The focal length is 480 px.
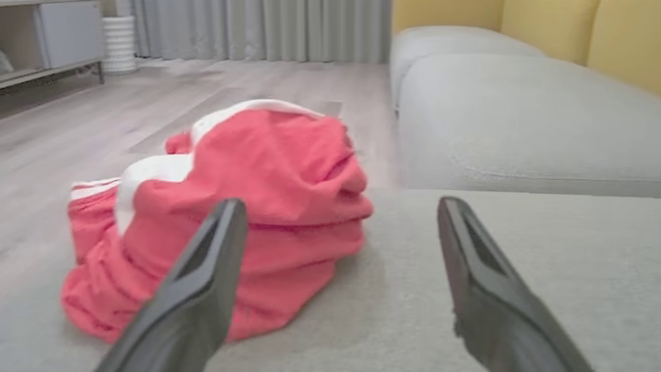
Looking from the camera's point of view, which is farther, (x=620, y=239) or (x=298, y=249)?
(x=620, y=239)

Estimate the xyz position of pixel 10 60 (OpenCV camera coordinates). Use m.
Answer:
(-1.615, -0.635, 2.394)

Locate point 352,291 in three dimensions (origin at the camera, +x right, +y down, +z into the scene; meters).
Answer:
(0.015, 0.070, 0.320)

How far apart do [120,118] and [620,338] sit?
2237 mm

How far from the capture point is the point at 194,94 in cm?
264.5

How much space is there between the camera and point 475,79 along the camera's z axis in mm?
1106

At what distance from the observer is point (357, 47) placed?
375.0 cm

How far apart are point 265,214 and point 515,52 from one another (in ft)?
5.54

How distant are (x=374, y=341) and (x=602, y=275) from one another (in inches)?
6.88

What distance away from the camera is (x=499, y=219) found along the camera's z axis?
16.40 inches

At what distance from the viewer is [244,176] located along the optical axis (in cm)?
28.9

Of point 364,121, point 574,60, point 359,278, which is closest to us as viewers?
point 359,278

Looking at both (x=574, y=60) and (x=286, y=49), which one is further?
(x=286, y=49)

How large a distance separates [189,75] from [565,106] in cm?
272.1

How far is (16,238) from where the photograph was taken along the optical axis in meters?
1.18

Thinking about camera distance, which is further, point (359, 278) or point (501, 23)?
point (501, 23)

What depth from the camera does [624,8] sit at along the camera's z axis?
53.02 inches

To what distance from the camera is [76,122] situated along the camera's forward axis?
6.914 ft

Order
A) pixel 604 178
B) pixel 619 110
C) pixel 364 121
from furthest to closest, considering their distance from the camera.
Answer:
1. pixel 364 121
2. pixel 619 110
3. pixel 604 178

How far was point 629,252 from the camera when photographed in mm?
354

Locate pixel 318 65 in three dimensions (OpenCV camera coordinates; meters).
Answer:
(-0.091, -0.926, 3.644)

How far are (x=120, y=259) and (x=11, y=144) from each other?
1929mm

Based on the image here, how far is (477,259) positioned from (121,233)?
0.831 feet
